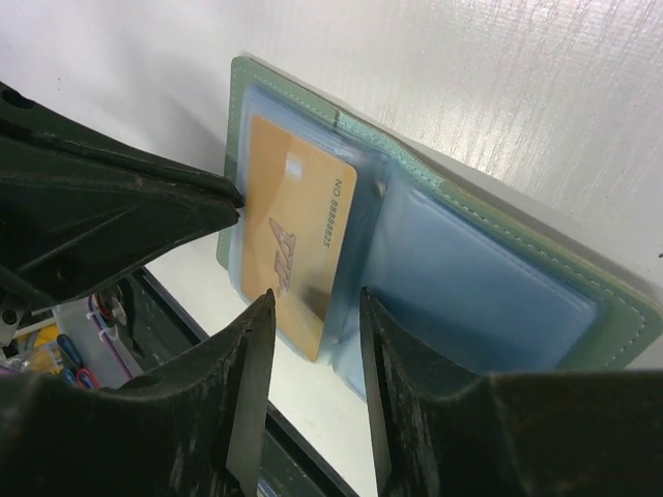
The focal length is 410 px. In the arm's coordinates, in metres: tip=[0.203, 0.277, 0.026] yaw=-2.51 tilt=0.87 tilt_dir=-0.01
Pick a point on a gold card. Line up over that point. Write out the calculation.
Gold card: pixel (300, 191)
Going straight down, the gripper lands at: (323, 301)
Offset right in the picture ≈ -0.010 m
Offset up in the picture ≈ 0.039 m
Picture right, in the arm's axes = (cos(yaw), sin(yaw)) = (cos(-2.51), sin(-2.51)) = (-0.807, -0.590)
Picture up, in the arm's axes = (-sin(yaw), cos(yaw)) = (0.590, -0.807)
Move = offset right × picture right + offset up × picture up = -0.010 × (-0.807, -0.590) + 0.039 × (0.590, -0.807) = (0.031, -0.026) m
Goal = tip + move = (0.203, 0.277) + (0.031, -0.026) = (0.234, 0.251) m
Distance to move = √(0.031² + (-0.026)²) = 0.040 m
Lined up before the move (within 0.02 m)? 0.040 ≥ 0.02, so no
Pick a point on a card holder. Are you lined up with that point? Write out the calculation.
Card holder: pixel (510, 300)
Going straight down, the gripper lands at: (323, 301)
Offset right in the picture ≈ 0.064 m
Offset up in the picture ≈ 0.021 m
Picture right, in the arm's axes = (cos(yaw), sin(yaw)) = (cos(-2.51), sin(-2.51)) = (-0.807, -0.590)
Picture up, in the arm's axes = (-sin(yaw), cos(yaw)) = (0.590, -0.807)
Move = offset right × picture right + offset up × picture up = 0.064 × (-0.807, -0.590) + 0.021 × (0.590, -0.807) = (-0.039, -0.055) m
Goal = tip + move = (0.203, 0.277) + (-0.039, -0.055) = (0.164, 0.222) m
Distance to move = √((-0.039)² + (-0.055)²) = 0.067 m
Lined up (within 0.02 m)? 0.067 ≥ 0.02, so no
